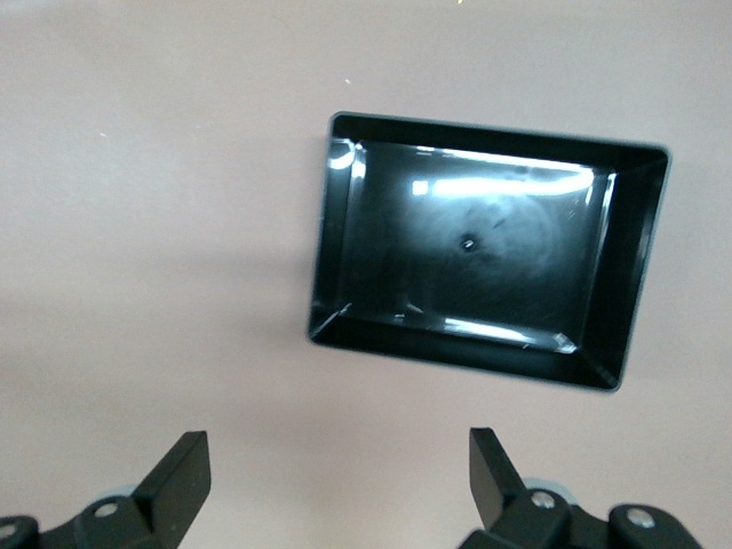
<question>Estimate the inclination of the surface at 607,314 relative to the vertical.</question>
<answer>approximately 8°</answer>
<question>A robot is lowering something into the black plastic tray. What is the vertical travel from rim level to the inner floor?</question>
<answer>approximately 7.4cm</answer>
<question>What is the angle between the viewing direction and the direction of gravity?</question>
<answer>approximately 12°</answer>
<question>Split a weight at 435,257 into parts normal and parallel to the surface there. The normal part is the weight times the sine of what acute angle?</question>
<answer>approximately 90°</answer>
